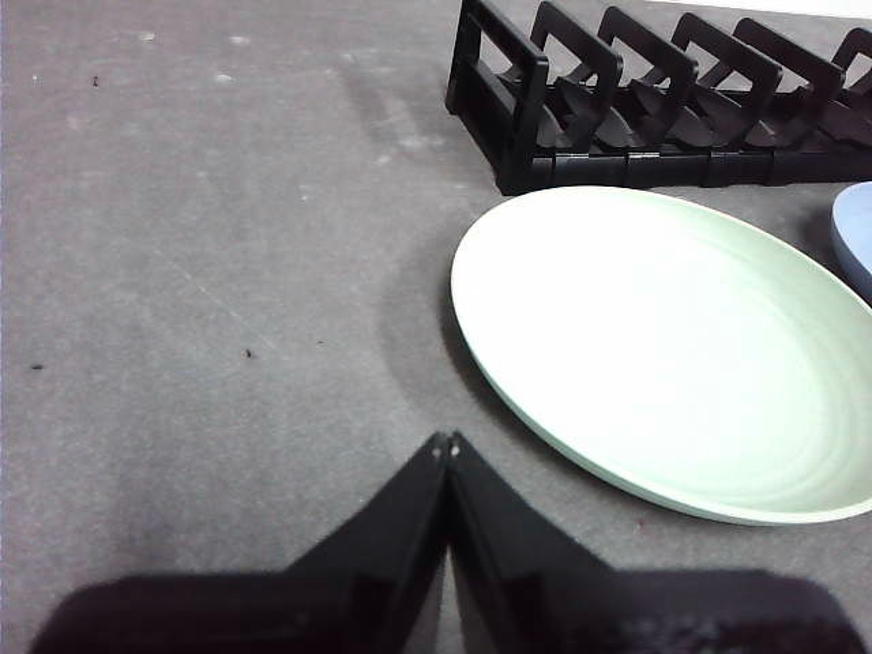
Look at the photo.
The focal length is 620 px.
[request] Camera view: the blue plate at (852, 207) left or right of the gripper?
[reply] Right.
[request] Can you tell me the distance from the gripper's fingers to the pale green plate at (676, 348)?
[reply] 185mm.
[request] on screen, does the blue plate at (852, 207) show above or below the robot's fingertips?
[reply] Above.
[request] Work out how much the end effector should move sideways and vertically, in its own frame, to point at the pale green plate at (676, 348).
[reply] 105mm to the right, then 36mm down.
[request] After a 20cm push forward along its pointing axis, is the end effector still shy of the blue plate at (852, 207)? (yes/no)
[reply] Yes.
